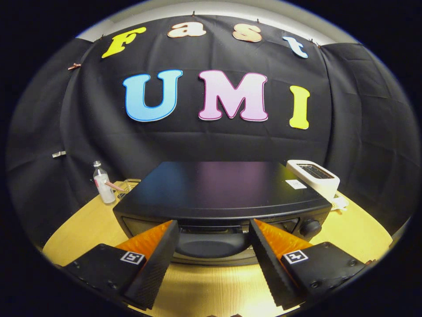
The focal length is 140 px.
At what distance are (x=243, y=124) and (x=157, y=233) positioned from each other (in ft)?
2.186

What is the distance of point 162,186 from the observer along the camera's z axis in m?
0.228

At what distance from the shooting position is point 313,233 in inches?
5.61

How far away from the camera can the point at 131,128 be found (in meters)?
0.643

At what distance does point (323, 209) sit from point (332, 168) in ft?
3.060

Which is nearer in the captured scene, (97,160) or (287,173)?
(287,173)

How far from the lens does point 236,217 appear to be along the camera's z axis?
15.0 centimetres

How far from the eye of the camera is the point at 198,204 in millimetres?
179

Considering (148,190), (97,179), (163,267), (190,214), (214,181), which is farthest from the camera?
(97,179)

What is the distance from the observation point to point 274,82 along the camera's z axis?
2.078 ft

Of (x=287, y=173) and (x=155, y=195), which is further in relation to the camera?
(x=287, y=173)

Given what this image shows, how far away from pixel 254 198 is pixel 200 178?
11.2 cm

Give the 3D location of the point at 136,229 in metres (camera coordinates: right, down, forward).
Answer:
(-0.108, 0.114, 0.161)

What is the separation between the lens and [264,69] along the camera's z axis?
611 millimetres

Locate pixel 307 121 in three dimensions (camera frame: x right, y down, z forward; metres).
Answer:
(0.579, -0.265, 0.702)

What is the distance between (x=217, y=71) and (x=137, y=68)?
0.437 meters

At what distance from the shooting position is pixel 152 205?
170mm
